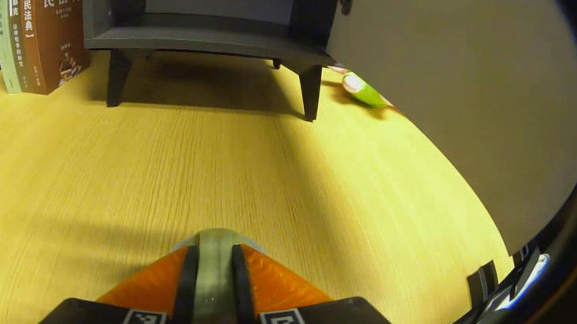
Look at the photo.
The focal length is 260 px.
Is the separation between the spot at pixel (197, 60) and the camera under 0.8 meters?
yes

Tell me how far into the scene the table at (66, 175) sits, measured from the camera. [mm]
It's roughly 195 millimeters from the lens.

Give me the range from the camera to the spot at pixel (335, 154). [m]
0.368 meters.

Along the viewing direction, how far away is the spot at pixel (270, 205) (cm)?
The spot at pixel (270, 205) sits about 26.3 centimeters away.

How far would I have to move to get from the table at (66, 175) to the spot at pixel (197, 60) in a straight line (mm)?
Roughly 446 millimeters in a straight line.

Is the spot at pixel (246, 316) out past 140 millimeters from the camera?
no

